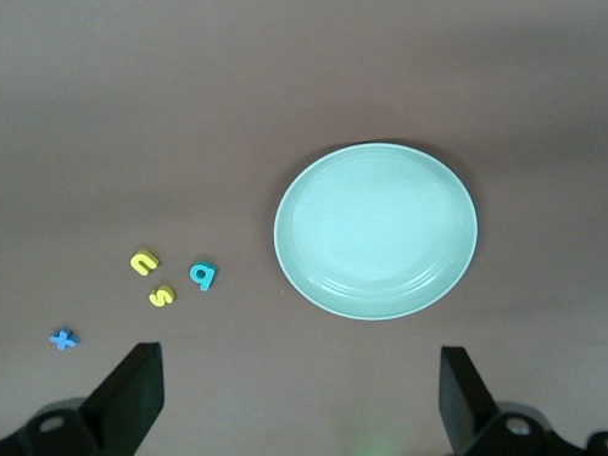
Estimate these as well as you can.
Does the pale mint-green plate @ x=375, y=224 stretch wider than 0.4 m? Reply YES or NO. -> NO
